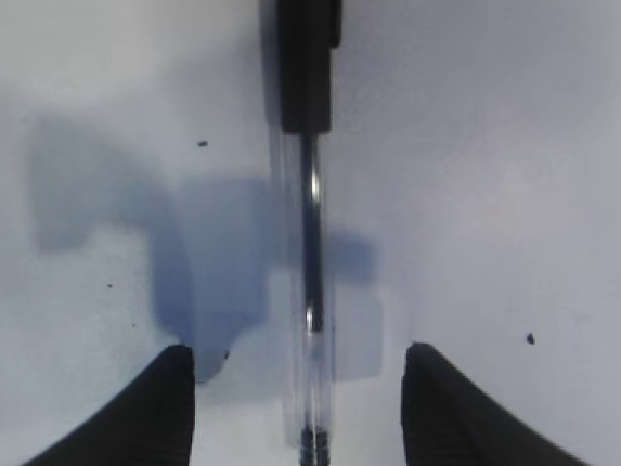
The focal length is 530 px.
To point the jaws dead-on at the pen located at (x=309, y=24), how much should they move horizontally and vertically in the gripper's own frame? Right 1 mm / up 75 mm
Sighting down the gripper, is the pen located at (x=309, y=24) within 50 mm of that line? No
